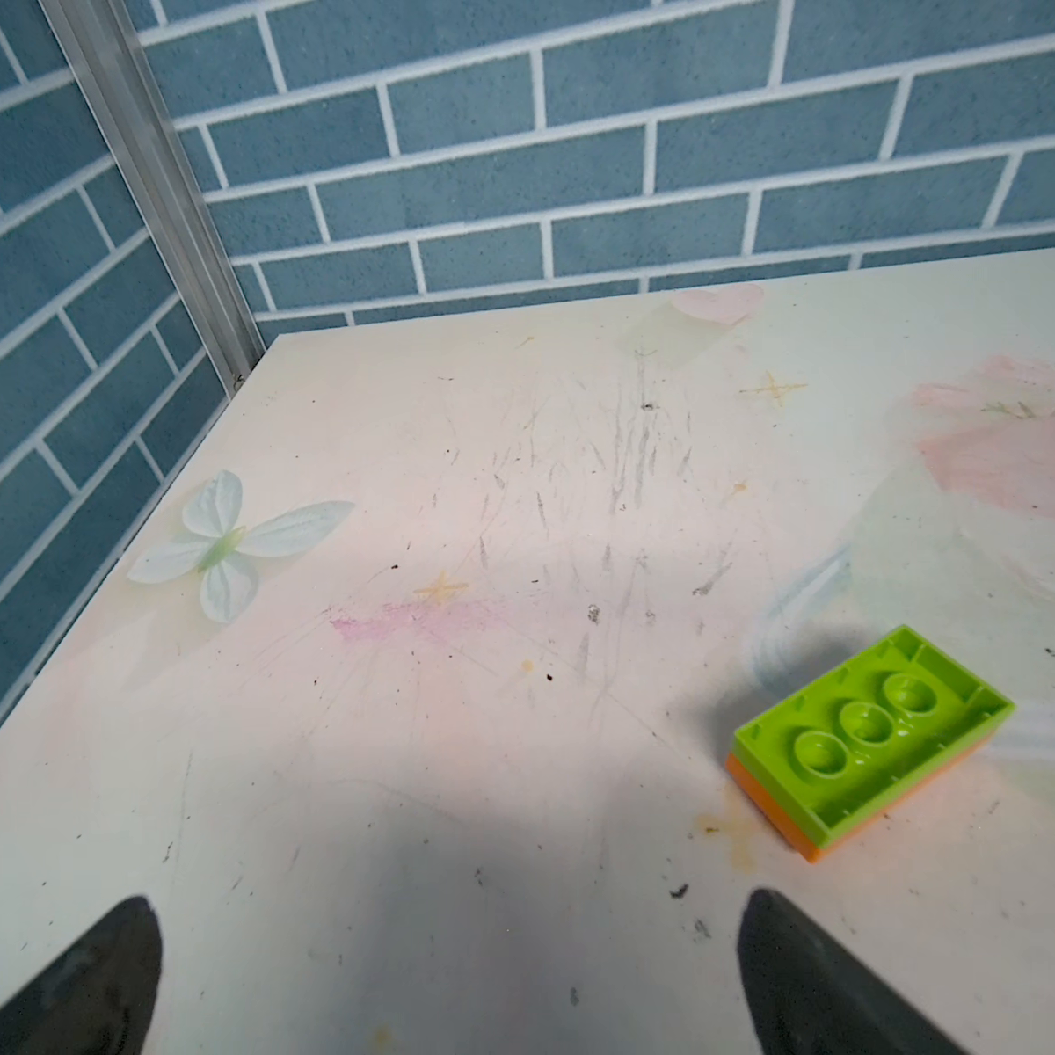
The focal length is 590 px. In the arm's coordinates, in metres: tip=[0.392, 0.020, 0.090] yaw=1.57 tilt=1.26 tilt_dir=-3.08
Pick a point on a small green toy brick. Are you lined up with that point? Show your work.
Small green toy brick: at (869, 739)
Going straight down, the gripper lands at: (494, 1034)
Error right in the picture: about 0.112 m
Error up in the picture: about 0.056 m
Picture right, in the arm's axes = (cos(yaw), sin(yaw)) = (cos(1.57), sin(1.57)) = (0.001, 1.000)
Picture up, in the arm's axes = (-sin(yaw), cos(yaw)) = (-1.000, 0.001)
Move = error right * picture right + error up * picture up = 0.112 * (0.001, 1.000) + 0.056 * (-1.000, 0.001) = (-0.056, 0.112) m
Target = tip + move = (0.392, 0.020) + (-0.056, 0.112) = (0.336, 0.132) m
Distance to move = sqrt((-0.056)^2 + 0.112^2) = 0.125 m
Lined up (within 0.02 m)? 0.125 >= 0.02, so no
